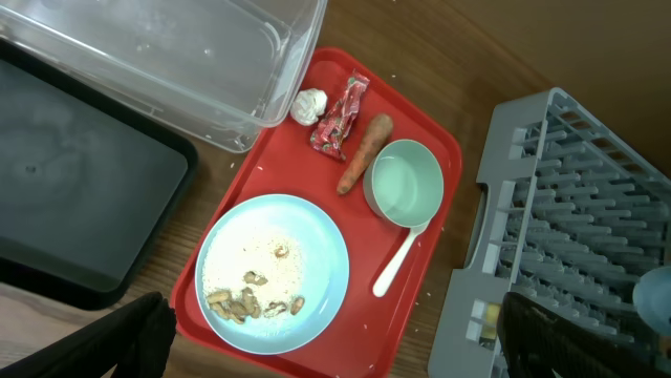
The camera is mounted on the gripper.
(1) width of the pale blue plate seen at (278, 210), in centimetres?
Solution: around 18.2 cm
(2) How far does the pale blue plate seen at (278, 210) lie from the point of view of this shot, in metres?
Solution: around 0.416 m
